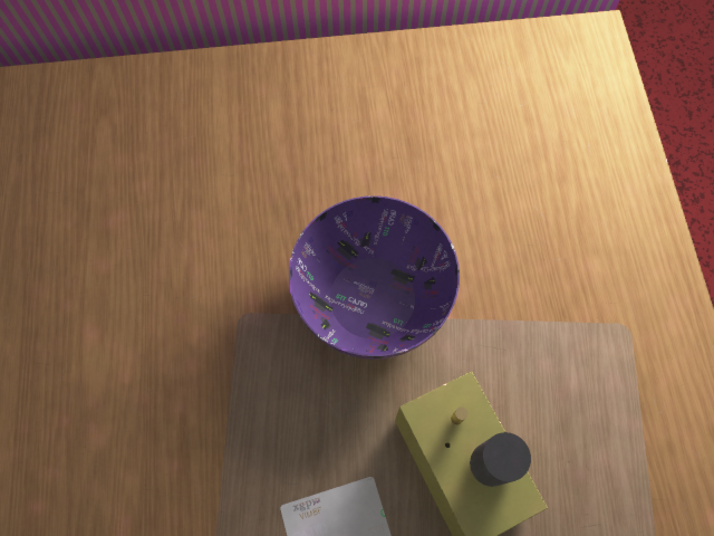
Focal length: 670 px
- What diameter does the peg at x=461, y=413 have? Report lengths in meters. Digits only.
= 0.010
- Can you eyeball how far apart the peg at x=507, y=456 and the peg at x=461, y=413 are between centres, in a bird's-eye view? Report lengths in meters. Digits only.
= 0.043
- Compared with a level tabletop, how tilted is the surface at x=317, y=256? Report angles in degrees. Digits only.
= 61
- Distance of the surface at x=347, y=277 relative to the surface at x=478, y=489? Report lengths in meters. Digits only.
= 0.237
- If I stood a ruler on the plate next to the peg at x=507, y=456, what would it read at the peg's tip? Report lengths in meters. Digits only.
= 0.061
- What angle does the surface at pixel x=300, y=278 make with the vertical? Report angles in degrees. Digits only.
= 20
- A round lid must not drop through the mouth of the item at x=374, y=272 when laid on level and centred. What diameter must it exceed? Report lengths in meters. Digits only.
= 0.147
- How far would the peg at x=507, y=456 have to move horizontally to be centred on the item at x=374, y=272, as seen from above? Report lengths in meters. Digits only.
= 0.185
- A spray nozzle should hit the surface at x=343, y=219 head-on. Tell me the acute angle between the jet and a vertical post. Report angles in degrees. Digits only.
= 73
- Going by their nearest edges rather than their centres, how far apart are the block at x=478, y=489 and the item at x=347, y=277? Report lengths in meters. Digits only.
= 0.039
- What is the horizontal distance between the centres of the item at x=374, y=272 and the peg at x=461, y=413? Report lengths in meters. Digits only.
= 0.142
